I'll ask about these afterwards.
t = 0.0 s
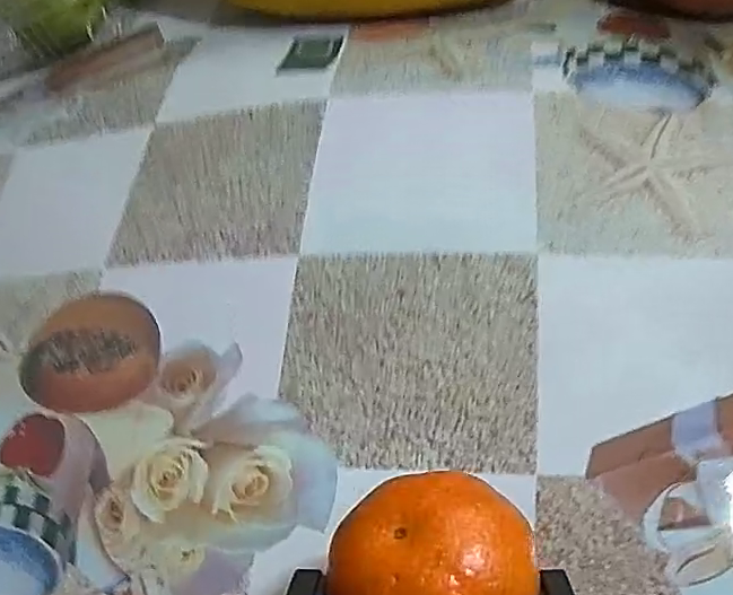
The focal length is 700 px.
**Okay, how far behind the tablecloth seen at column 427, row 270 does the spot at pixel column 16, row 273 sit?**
3.7 cm.

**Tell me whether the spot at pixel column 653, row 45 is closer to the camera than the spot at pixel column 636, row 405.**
No.

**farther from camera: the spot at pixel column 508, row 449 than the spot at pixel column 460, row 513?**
Yes.

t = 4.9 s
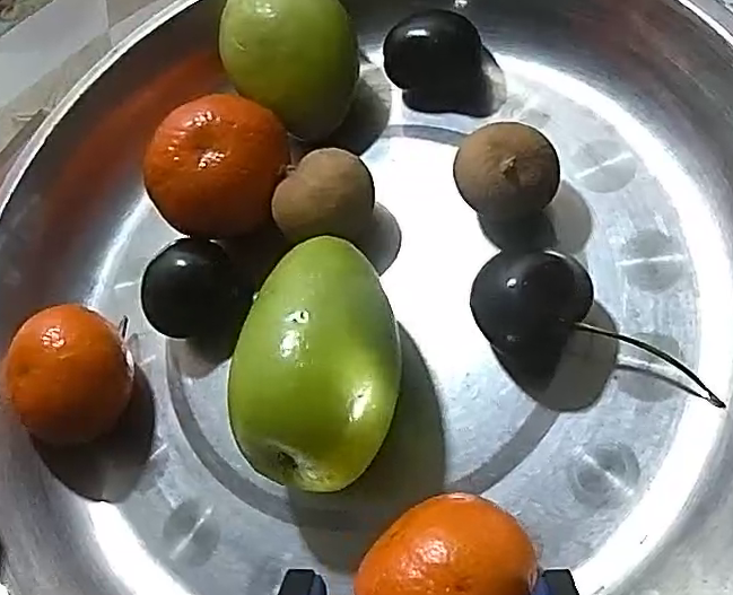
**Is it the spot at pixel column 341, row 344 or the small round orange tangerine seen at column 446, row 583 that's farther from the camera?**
The spot at pixel column 341, row 344.

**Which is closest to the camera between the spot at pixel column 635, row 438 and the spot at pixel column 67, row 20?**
The spot at pixel column 635, row 438.

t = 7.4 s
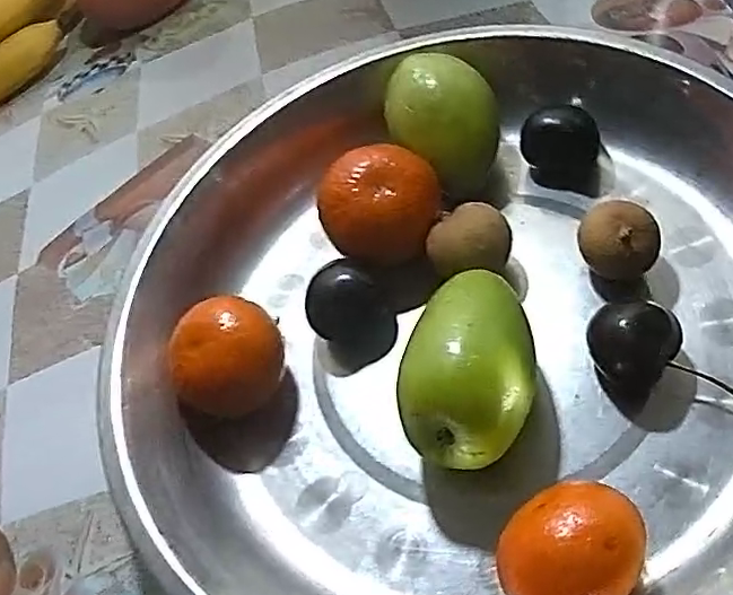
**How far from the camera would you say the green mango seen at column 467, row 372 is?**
16.8 cm.

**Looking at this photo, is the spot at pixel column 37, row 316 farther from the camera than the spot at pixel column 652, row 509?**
Yes.

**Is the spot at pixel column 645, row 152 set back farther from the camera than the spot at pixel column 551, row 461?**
Yes.

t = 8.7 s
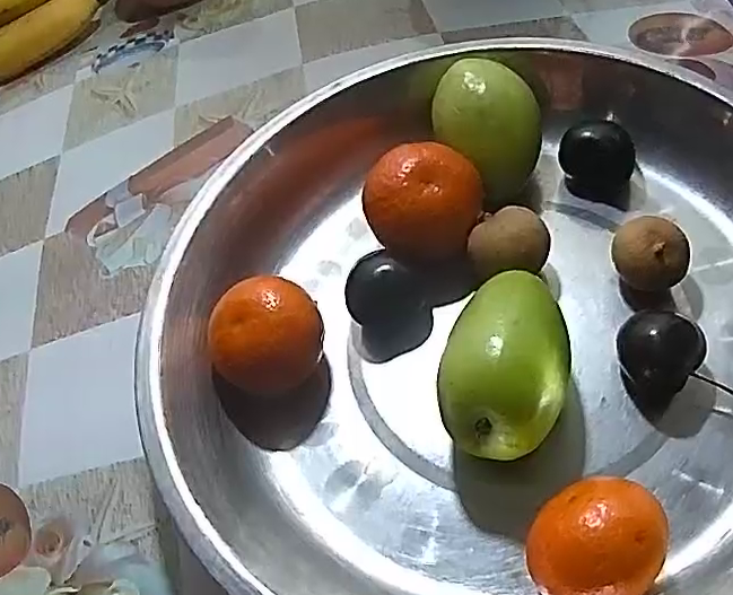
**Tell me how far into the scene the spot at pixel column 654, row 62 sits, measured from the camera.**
23.8 cm.

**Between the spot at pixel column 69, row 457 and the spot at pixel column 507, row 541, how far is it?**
15.5 cm.

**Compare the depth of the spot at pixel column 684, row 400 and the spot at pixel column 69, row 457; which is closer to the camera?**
The spot at pixel column 684, row 400.

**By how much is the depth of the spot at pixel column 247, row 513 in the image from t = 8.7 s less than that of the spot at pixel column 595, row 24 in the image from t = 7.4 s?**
10.1 cm.

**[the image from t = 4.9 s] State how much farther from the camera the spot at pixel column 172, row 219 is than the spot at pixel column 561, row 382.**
2.7 cm.

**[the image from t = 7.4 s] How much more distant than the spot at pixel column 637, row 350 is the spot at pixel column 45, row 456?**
5.6 cm.

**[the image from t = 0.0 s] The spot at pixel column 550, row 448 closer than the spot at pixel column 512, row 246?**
Yes.

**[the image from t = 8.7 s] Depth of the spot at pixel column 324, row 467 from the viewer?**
20.6 cm.

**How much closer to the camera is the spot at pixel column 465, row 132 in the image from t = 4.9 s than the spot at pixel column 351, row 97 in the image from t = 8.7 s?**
6.8 cm.

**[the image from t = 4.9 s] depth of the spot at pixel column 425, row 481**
15.4 cm.

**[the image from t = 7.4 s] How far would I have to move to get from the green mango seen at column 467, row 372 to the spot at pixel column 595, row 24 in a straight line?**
20.4 cm.

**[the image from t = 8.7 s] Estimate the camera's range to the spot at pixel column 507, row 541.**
18.2 cm.

